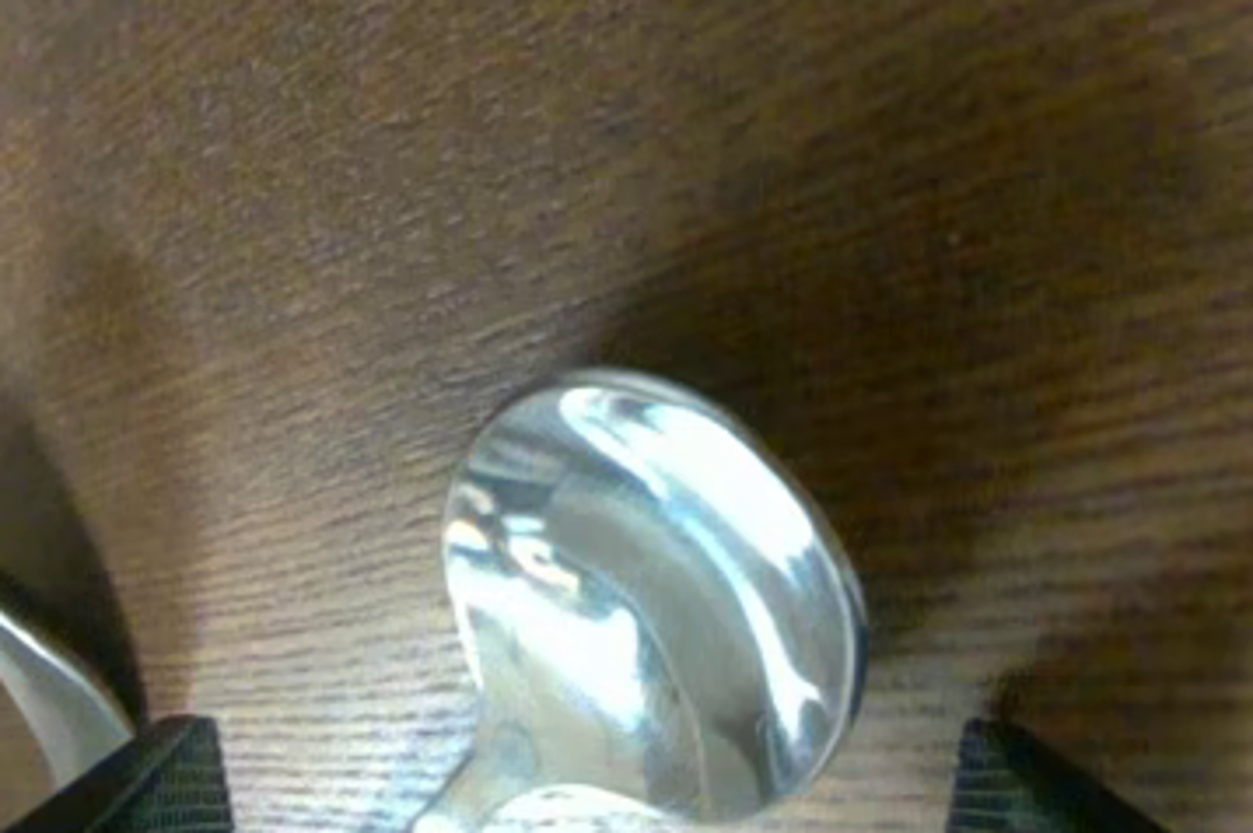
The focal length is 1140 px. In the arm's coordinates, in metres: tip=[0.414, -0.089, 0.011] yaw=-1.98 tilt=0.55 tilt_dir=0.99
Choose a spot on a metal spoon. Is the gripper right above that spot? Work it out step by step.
Metal spoon: pixel (652, 589)
Going straight down, the gripper lands at: (623, 721)
Offset right in the picture ≈ 0.003 m
Offset up in the picture ≈ 0.016 m
Picture right, in the arm's axes = (cos(yaw), sin(yaw)) = (cos(-1.98), sin(-1.98)) = (-0.398, -0.917)
Picture up, in the arm's axes = (-sin(yaw), cos(yaw)) = (0.917, -0.398)
Move = offset right * picture right + offset up * picture up = 0.003 * (-0.398, -0.917) + 0.016 * (0.917, -0.398) = (0.013, -0.009) m
New position = tip + move = (0.414, -0.089) + (0.013, -0.009) = (0.427, -0.098) m
Length of the move = sqrt(0.013^2 + (-0.009)^2) = 0.016 m
Lined up (within 0.02 m)? 0.016 < 0.02, so yes
